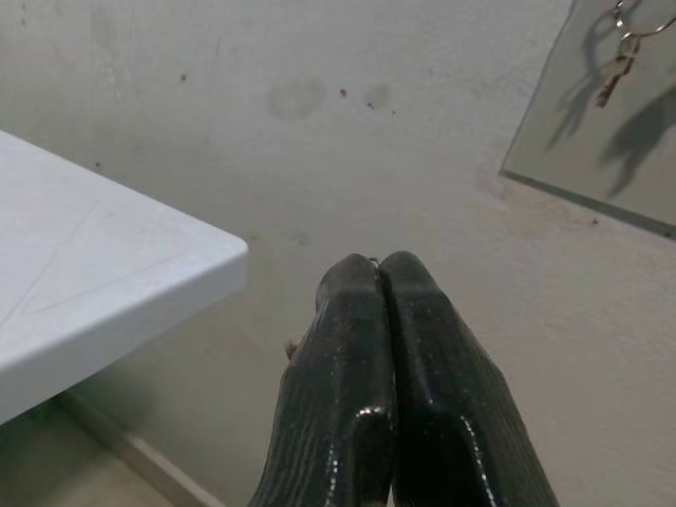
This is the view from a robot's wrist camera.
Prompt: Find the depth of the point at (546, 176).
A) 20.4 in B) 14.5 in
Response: B) 14.5 in

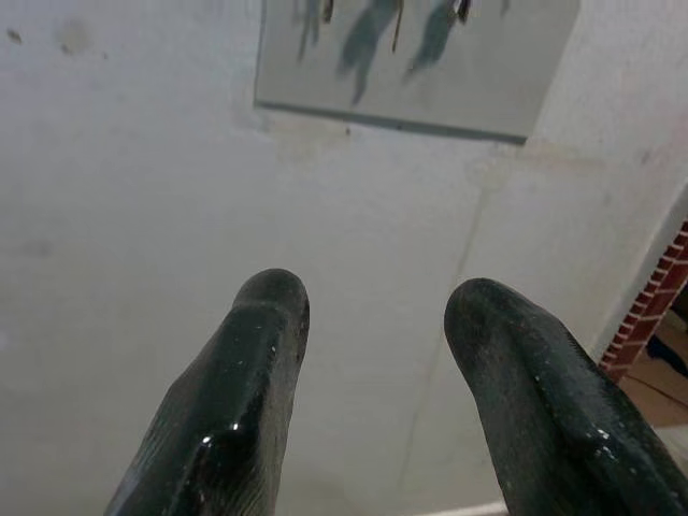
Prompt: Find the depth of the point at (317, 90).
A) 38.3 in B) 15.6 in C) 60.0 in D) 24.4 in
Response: B) 15.6 in

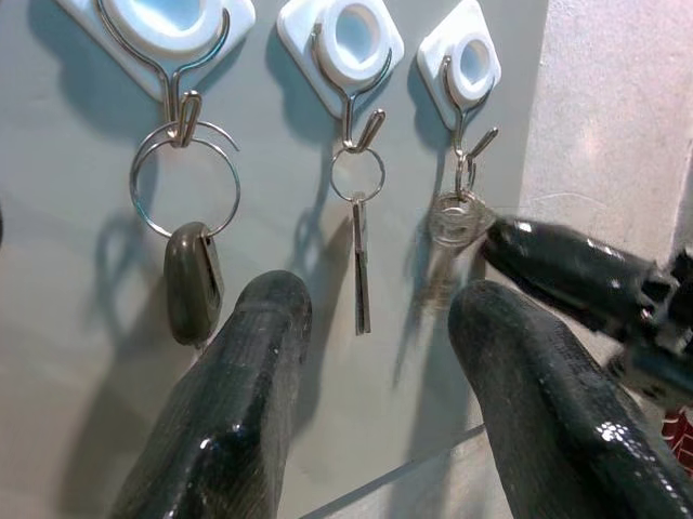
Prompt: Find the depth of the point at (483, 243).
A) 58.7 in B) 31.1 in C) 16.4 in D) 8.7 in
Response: D) 8.7 in

